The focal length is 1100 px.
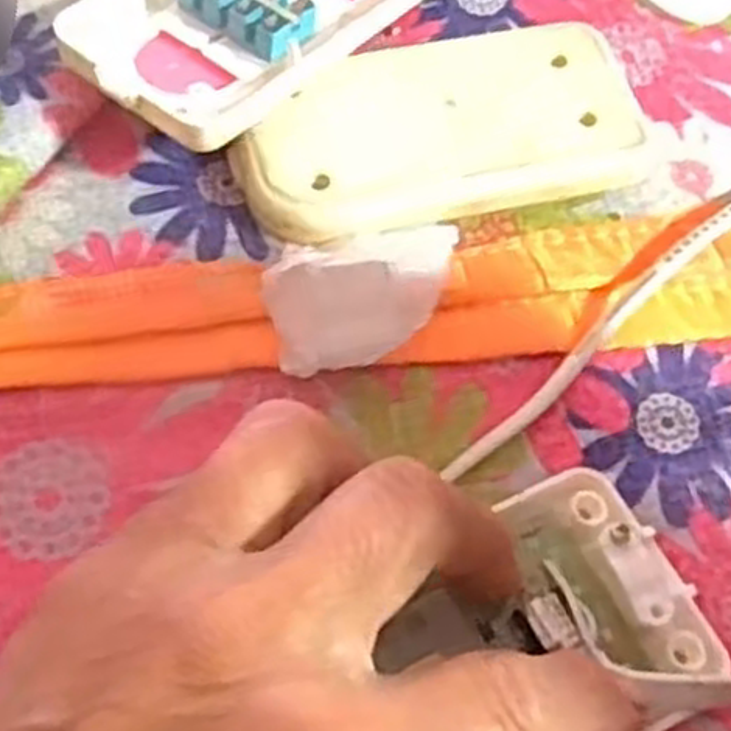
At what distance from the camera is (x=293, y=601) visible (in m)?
0.200

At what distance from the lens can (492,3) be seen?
1.122ft

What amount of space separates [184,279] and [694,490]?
14.2 centimetres

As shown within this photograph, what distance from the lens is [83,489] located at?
0.271 metres

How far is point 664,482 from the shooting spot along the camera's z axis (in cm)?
29.1

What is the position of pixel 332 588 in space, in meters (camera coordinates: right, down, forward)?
(-0.006, 0.040, 0.206)

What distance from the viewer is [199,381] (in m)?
0.280

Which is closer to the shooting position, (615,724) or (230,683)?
(230,683)

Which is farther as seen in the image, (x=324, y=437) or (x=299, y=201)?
(x=299, y=201)

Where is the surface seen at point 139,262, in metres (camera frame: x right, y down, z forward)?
(-0.060, -0.027, 0.287)

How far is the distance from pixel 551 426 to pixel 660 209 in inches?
2.87

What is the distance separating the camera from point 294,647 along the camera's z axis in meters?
0.198

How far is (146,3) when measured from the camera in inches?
12.26

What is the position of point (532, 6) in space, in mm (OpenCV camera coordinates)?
(53, -113, 341)

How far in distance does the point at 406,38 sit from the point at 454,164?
60 mm

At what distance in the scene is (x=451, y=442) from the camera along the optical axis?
0.288 m

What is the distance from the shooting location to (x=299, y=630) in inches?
7.85

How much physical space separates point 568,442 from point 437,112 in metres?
0.097

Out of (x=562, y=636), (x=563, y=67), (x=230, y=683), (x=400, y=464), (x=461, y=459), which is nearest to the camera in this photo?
(x=230, y=683)

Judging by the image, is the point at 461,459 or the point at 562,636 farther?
the point at 461,459

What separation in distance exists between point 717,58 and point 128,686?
0.259m

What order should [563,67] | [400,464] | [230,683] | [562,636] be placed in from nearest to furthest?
1. [230,683]
2. [400,464]
3. [562,636]
4. [563,67]

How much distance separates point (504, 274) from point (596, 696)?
4.56 inches
